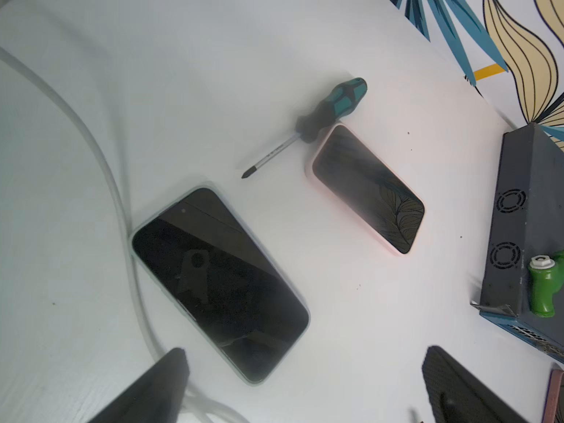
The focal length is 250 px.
How far does the pale grey-green case at pixel x=220, y=283 sit to either side of the jaws, in centimetres?
Answer:
About 6.7 centimetres to the left, I think.
gripper pushed 20 centimetres where it points... still short of the pale grey-green case at pixel x=220, y=283?
Answer:
No
